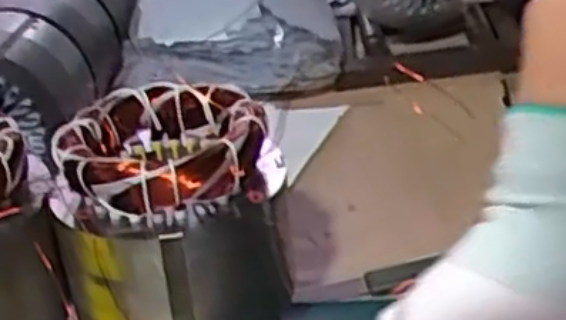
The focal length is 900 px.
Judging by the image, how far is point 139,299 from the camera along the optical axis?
21.71 inches

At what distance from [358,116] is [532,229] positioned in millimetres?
676

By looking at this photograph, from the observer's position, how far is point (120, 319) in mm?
549

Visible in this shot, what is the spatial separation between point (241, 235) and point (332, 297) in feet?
0.493

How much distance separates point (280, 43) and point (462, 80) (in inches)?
7.77

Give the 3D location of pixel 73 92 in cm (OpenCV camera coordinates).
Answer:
(-19.3, -6.3, 82.6)

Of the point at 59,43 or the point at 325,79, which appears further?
the point at 325,79

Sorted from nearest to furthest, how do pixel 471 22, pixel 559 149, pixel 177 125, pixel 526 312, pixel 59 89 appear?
pixel 526 312 < pixel 559 149 < pixel 177 125 < pixel 59 89 < pixel 471 22

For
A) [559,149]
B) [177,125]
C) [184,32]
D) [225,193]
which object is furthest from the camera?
[184,32]

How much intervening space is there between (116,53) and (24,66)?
18.8 cm

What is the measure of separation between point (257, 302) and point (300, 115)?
0.409m

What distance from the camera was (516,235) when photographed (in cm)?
27.1

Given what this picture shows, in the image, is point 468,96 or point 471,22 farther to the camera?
point 471,22

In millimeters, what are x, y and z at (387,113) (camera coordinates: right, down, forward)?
(108, -48, 955)

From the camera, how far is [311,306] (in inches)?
25.93

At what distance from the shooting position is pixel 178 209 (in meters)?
0.534

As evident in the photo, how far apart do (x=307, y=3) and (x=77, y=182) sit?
0.534 meters

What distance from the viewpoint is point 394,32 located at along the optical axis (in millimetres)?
1057

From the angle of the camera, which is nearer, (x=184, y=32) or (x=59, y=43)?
(x=59, y=43)

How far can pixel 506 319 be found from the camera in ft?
0.804

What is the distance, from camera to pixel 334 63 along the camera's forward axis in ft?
3.205

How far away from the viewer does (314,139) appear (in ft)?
3.102

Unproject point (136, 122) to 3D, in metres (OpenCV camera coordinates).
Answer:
(-0.101, -0.026, 0.619)
